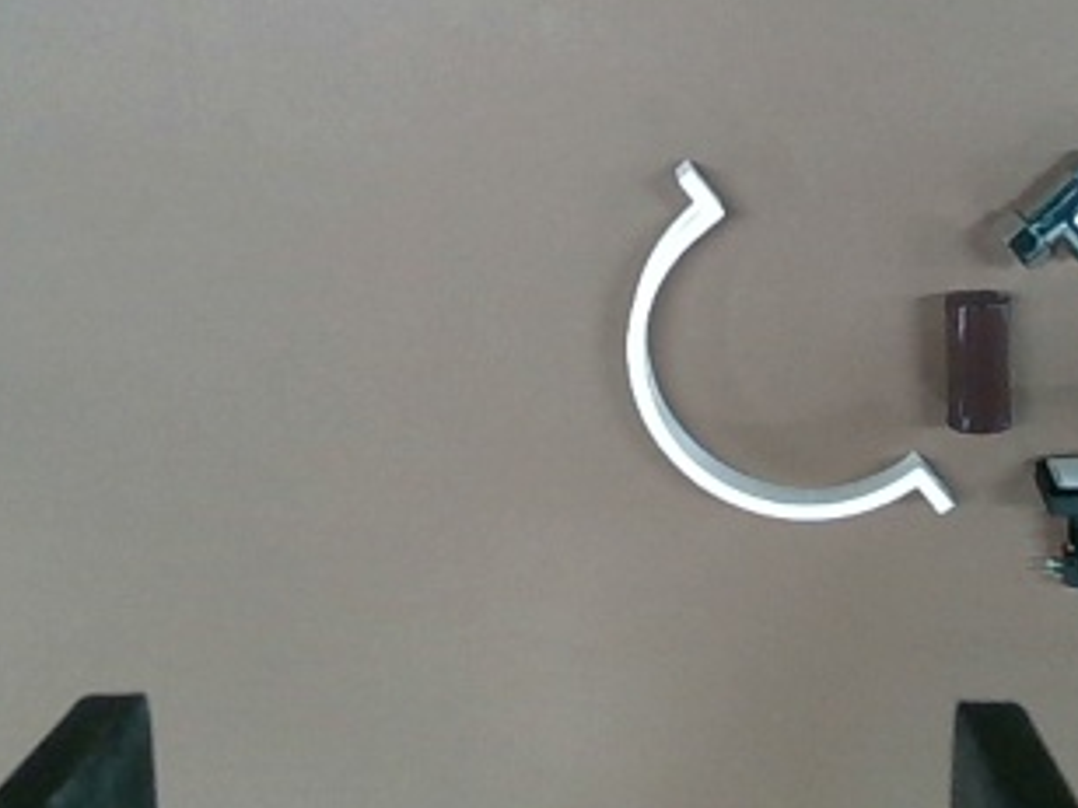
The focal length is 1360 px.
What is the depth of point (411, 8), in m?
0.621
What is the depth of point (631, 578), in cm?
67.0
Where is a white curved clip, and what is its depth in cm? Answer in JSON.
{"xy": [911, 477], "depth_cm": 62.7}
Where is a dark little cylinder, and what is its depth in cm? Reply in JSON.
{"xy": [981, 407], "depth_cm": 61.3}
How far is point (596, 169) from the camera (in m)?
0.630
